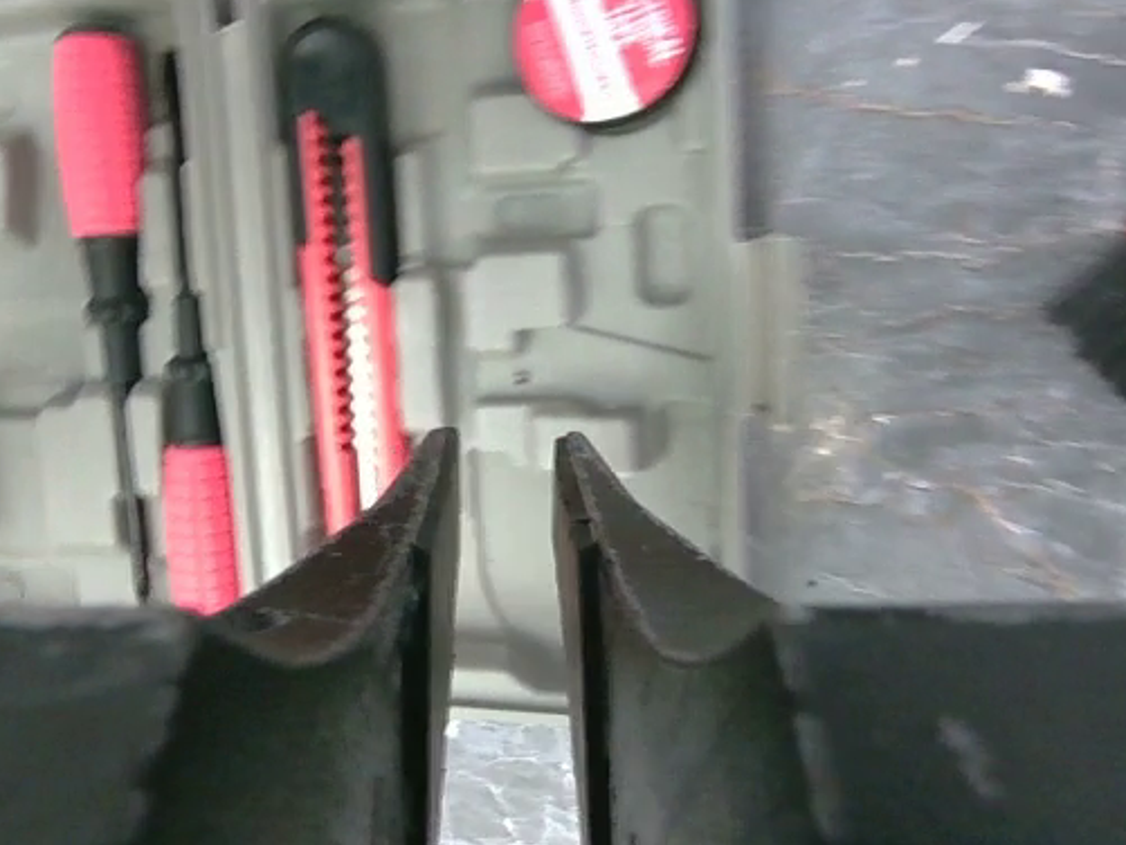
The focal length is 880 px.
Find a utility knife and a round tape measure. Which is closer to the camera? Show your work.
Utility knife: pixel (340, 304), depth ≈ 23.3 cm
Round tape measure: pixel (605, 28), depth ≈ 20.6 cm
Compare the depths: 20.6 < 23.3
Answer: round tape measure
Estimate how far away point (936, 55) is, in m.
0.211
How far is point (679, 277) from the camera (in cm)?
22.0
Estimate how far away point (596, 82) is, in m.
0.207
